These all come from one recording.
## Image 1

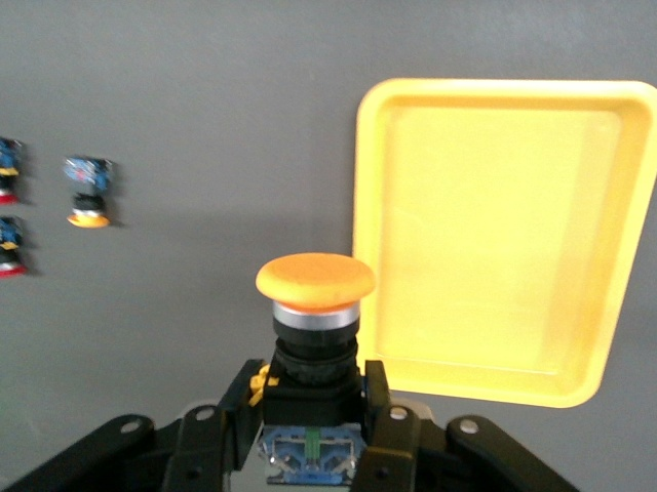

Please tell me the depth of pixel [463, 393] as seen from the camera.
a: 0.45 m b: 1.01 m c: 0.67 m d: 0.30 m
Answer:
a
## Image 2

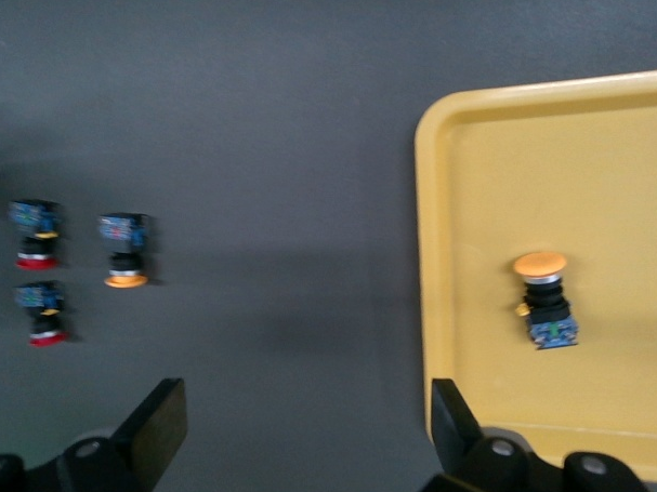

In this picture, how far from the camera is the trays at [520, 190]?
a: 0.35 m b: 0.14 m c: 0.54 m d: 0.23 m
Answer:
a
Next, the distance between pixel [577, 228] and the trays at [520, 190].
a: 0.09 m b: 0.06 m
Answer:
b
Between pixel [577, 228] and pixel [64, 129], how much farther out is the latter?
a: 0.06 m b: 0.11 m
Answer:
b
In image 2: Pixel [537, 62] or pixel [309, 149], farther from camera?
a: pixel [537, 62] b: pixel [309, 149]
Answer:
b
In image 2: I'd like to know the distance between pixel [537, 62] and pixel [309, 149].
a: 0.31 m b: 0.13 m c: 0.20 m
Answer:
c
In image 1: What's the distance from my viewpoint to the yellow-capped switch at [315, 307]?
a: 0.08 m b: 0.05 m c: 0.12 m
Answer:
c
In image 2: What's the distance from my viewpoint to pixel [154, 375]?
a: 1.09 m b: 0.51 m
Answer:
b
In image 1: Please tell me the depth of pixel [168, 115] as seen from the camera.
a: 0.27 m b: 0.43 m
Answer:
b
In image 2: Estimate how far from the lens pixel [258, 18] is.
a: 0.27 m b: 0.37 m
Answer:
b
